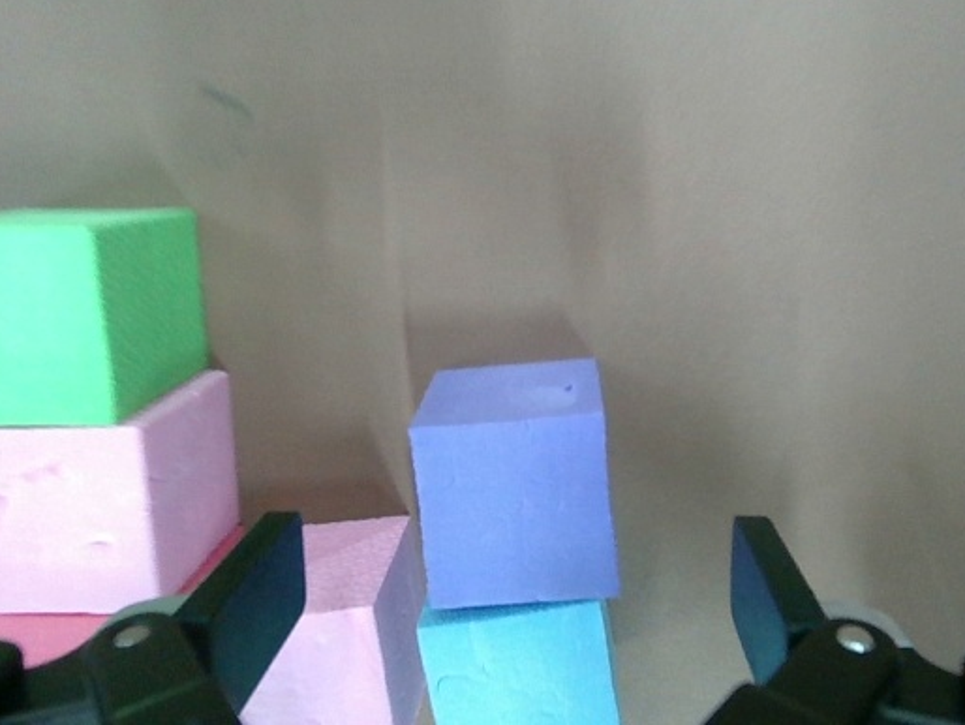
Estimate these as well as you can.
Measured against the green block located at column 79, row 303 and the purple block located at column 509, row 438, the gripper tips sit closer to the purple block.
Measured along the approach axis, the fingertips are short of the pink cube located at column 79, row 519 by 5.1cm.
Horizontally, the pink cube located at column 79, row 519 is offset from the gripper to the left.
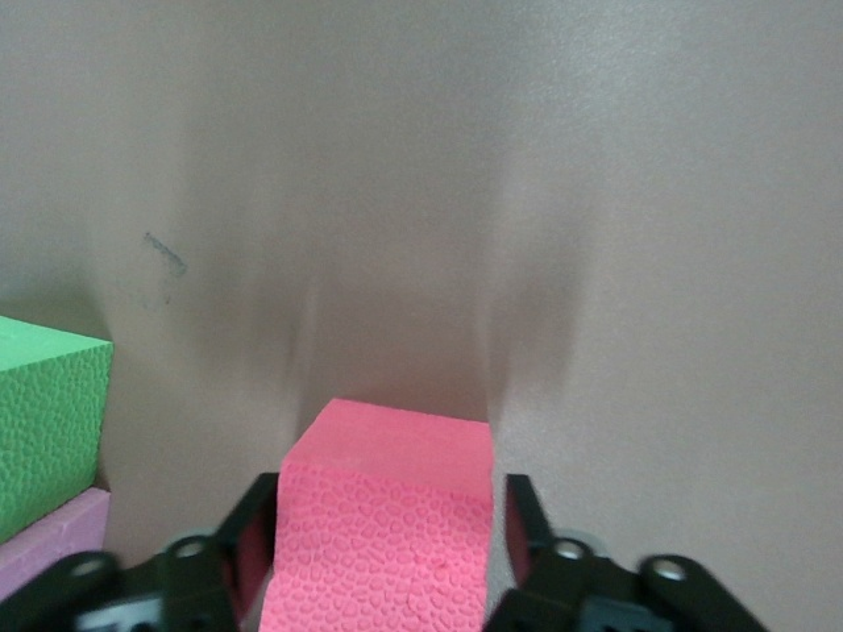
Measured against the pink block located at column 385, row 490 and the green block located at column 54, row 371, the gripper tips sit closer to the pink block.
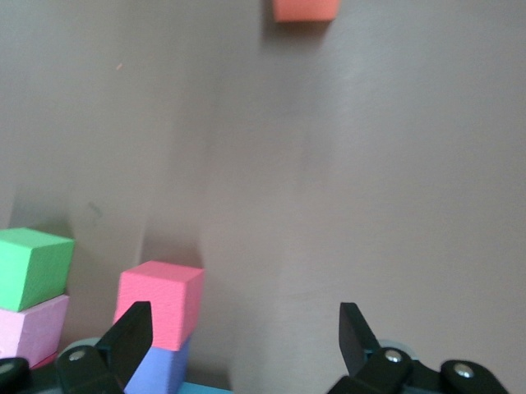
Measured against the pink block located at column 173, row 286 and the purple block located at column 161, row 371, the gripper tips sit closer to the pink block.
